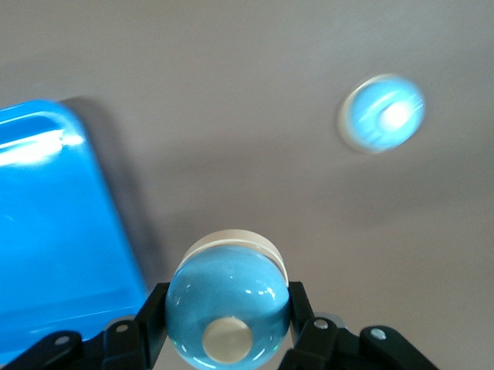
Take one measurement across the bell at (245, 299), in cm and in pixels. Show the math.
Physical size ≈ 5.3 cm
Edge pixels: (166, 299), (289, 299)
Size in the image = 289 − 166 = 123 px
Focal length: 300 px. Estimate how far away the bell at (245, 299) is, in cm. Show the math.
Distance from the camera = focal length × physical size / size in the image = 300 × 5.3 / 123 = 12.9 cm
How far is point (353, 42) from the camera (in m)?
0.260
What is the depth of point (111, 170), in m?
0.306
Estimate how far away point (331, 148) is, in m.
0.286
